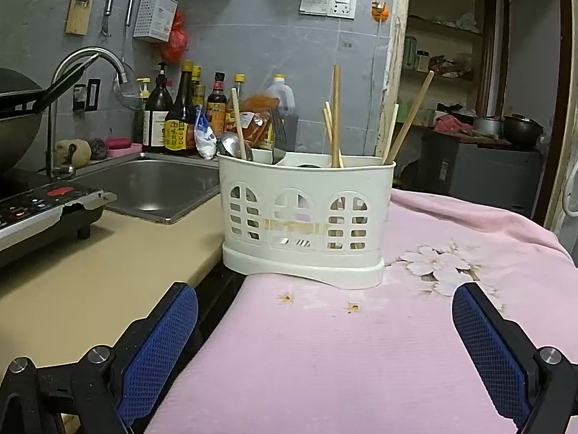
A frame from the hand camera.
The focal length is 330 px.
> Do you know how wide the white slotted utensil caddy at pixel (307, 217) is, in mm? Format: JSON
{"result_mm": 172}
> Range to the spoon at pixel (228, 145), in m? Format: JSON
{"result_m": 0.333}
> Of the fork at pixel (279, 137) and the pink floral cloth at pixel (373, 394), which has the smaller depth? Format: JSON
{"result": "pink floral cloth"}
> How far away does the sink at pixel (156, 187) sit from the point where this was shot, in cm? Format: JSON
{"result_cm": 78.9}
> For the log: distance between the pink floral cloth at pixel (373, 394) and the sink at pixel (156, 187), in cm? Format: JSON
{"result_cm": 78.3}
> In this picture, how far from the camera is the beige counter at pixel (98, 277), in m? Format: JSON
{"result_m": 0.251}
